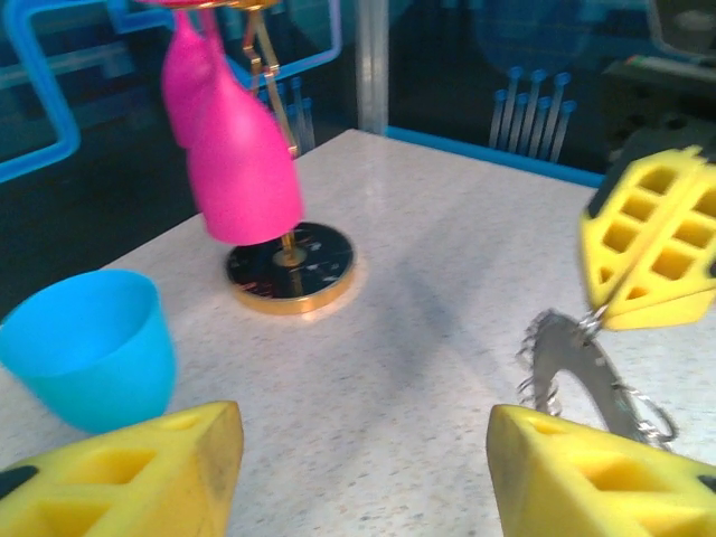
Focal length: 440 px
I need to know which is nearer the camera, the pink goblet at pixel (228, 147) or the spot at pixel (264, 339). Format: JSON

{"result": "pink goblet at pixel (228, 147)"}

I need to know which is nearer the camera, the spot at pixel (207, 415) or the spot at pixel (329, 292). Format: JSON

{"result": "spot at pixel (207, 415)"}

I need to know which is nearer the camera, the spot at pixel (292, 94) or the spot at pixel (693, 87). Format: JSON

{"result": "spot at pixel (693, 87)"}

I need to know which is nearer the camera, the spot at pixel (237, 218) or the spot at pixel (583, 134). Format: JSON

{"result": "spot at pixel (237, 218)"}

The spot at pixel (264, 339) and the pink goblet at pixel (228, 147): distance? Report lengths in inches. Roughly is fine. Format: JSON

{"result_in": 8}

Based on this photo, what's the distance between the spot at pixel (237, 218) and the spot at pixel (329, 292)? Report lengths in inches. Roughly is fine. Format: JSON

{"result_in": 7}

